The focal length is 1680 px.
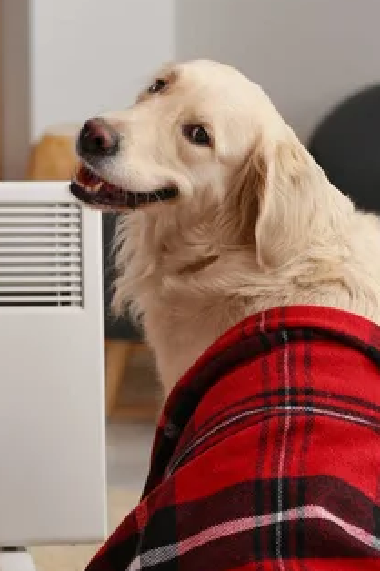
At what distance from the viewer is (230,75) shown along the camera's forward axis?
1.80 metres

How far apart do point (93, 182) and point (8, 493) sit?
1.64 feet

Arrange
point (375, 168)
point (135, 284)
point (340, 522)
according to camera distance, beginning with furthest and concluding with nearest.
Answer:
point (375, 168) > point (135, 284) > point (340, 522)

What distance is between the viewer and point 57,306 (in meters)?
2.12

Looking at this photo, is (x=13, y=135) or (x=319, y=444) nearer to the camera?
(x=319, y=444)

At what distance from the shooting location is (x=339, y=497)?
1603 mm

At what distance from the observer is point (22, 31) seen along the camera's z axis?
5.26m

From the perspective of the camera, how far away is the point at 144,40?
5.46 m

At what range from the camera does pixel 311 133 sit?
15.5 feet

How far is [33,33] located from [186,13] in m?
0.55

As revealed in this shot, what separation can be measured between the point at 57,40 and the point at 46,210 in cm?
325

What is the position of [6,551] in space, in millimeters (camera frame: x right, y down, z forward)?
(-237, 343, 2145)

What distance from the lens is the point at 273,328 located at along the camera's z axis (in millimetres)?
1703

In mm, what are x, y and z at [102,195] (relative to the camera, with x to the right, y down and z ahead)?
(-93, -96, 1785)

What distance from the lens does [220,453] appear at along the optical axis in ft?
5.37

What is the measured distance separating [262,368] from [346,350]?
0.09m

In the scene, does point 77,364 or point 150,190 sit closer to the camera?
point 150,190

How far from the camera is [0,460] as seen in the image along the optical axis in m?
2.09

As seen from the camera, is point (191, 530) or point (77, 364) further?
point (77, 364)

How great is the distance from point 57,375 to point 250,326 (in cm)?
45

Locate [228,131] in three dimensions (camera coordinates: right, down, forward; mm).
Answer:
(40, -162, 1776)

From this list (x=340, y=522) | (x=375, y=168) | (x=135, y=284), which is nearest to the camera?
(x=340, y=522)

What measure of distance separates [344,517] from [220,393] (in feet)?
0.64
